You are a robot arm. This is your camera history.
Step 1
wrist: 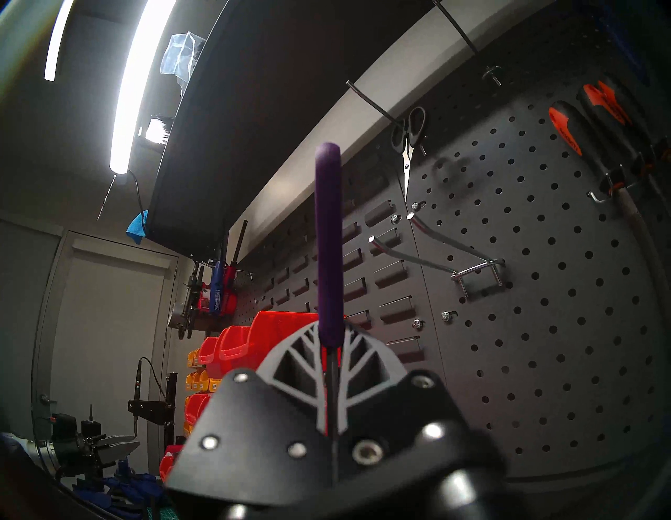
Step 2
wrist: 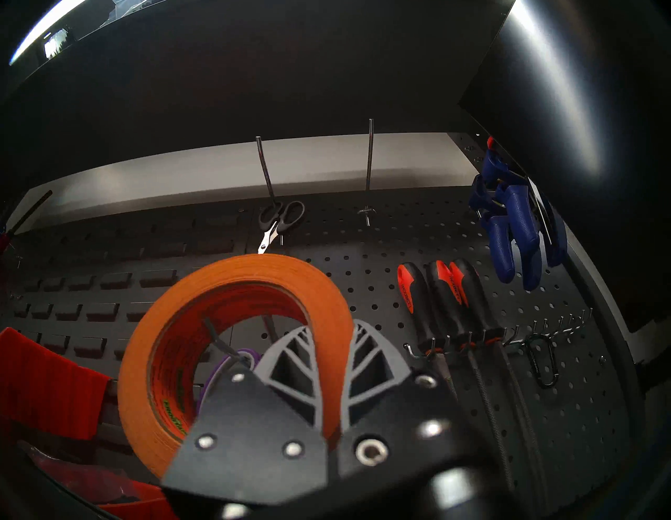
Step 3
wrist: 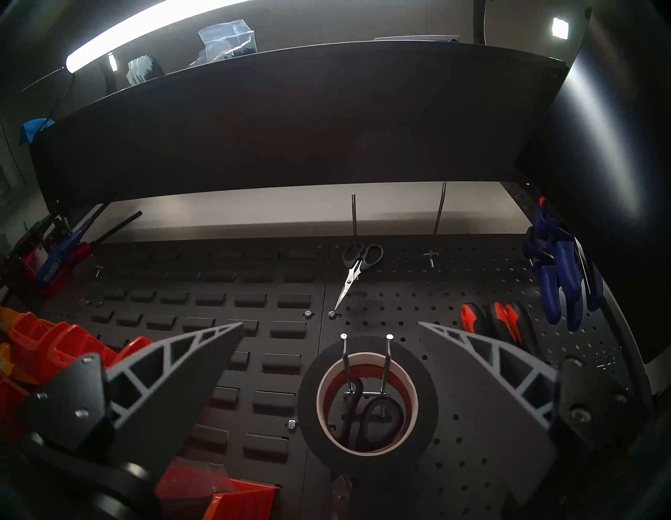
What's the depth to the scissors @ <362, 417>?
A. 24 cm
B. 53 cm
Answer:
A
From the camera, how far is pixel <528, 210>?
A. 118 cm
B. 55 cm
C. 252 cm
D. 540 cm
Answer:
B
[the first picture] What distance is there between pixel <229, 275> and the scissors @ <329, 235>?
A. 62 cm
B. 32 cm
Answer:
A
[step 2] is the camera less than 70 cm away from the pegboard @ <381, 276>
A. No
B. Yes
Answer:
B
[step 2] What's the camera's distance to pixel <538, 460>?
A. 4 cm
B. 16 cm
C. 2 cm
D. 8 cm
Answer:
B
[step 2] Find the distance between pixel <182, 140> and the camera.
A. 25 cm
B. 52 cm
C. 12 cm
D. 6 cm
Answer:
B
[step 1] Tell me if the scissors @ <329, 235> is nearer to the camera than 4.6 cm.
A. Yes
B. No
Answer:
B
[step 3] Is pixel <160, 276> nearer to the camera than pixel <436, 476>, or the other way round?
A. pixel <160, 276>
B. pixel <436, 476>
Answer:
B
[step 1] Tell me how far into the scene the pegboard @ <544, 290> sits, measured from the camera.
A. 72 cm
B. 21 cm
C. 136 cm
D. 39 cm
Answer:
B
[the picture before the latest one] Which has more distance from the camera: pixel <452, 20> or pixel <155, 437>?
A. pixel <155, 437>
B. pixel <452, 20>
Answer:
B
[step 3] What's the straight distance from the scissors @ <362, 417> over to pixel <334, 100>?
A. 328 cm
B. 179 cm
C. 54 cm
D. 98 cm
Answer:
C
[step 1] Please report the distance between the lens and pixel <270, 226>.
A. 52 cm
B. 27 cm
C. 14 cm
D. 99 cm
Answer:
D
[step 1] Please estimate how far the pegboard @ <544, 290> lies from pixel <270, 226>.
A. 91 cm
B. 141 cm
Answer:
A
